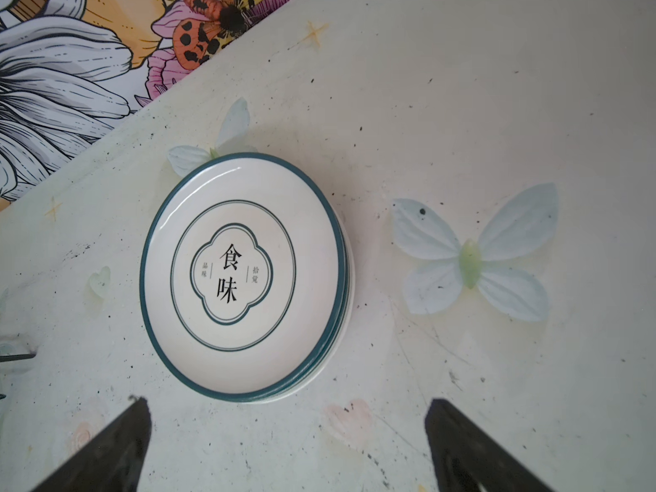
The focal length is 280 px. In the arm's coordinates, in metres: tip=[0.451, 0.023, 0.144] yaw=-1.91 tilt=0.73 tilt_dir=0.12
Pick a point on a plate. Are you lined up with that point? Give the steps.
Plate: pixel (245, 282)
Where the gripper would land if lowered straight down: (350, 353)
Gap right in the image ≈ -0.080 m
Gap up in the image ≈ 0.053 m
Image right, in the arm's axes = (cos(yaw), sin(yaw)) = (cos(-1.91), sin(-1.91)) = (-0.333, -0.943)
Image up, in the arm's axes = (-sin(yaw), cos(yaw)) = (0.943, -0.333)
Move = gap right × image right + gap up × image up = -0.080 × (-0.333, -0.943) + 0.053 × (0.943, -0.333) = (0.077, 0.058) m
Target = tip + move = (0.451, 0.023) + (0.077, 0.058) = (0.528, 0.081) m
Distance to move = √(0.077² + 0.058²) = 0.096 m
Lined up (within 0.02 m)? 0.096 ≥ 0.02, so no
